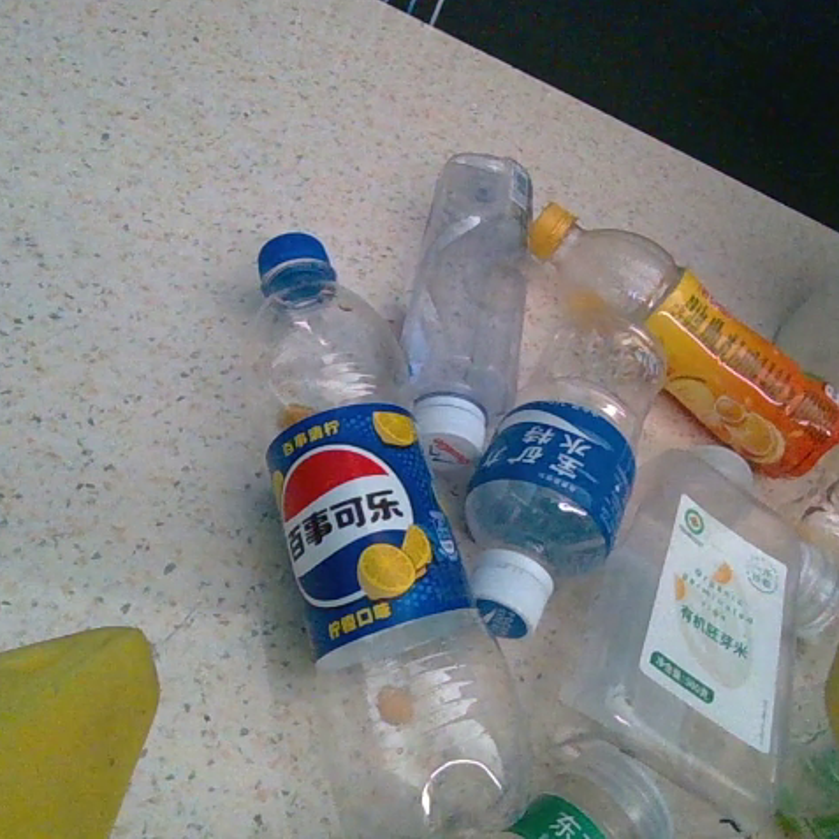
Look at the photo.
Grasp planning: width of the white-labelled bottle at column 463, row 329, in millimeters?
52 mm
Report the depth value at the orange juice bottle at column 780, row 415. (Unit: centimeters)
36.5 cm
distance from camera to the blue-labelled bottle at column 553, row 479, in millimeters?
257 mm
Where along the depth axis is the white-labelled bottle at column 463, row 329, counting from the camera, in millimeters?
305 mm
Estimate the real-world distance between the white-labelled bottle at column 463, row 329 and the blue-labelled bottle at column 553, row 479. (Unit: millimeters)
86 mm
